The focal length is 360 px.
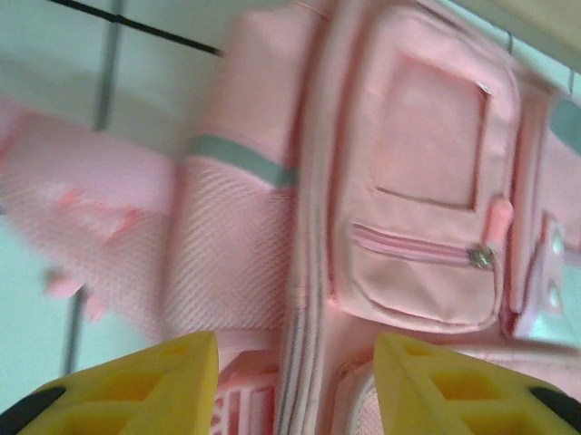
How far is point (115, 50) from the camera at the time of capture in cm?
17.8

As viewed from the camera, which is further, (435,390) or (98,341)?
(98,341)

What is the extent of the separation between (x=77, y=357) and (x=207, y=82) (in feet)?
0.516

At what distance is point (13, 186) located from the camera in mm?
159

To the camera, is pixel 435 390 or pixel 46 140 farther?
pixel 46 140

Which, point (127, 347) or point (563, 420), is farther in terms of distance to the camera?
point (127, 347)

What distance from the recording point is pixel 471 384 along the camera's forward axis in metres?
0.072

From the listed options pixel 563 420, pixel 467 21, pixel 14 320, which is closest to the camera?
pixel 563 420

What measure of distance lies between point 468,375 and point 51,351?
183 mm

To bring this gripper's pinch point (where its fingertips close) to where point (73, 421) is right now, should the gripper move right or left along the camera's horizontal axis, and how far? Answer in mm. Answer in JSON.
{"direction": "left", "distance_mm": 36}

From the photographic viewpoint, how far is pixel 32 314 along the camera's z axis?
16.7 centimetres

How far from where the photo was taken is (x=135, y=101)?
7.19 inches

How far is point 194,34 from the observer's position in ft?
0.636

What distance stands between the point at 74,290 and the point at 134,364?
0.125 meters

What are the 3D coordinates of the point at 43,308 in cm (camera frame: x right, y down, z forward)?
(-11.7, 4.2, 16.9)

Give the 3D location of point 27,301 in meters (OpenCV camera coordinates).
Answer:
(-0.122, 0.038, 0.166)

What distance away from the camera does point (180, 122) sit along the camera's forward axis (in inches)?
7.58

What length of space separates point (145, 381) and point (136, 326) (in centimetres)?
12.8

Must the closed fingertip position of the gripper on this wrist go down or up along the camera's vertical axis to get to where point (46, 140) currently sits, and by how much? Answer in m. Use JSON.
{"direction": "up", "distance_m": 0.071}

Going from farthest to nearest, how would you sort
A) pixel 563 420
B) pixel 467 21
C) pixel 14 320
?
pixel 467 21, pixel 14 320, pixel 563 420

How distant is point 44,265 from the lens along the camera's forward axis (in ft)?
0.552

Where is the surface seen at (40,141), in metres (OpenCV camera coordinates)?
(-0.114, -0.036, 0.164)

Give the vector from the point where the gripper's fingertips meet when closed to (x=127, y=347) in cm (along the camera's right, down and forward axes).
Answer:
(-8.5, 3.2, 9.2)

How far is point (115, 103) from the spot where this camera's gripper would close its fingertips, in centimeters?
15.3

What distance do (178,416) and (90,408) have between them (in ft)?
0.048

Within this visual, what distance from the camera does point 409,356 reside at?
76 mm
